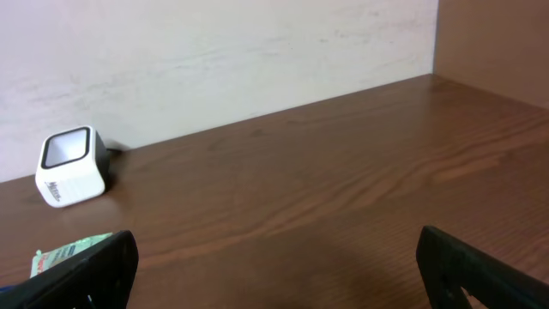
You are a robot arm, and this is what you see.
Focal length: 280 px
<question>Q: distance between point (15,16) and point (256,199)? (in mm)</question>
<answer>About 486 mm</answer>
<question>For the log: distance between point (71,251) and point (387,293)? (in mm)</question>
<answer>About 333 mm</answer>
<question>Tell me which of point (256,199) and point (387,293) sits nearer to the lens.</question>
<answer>Point (387,293)</answer>
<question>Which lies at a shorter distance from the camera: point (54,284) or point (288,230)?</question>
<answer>Point (54,284)</answer>
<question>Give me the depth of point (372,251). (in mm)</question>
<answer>About 287 mm</answer>
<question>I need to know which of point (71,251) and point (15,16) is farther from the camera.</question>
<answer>Point (15,16)</answer>
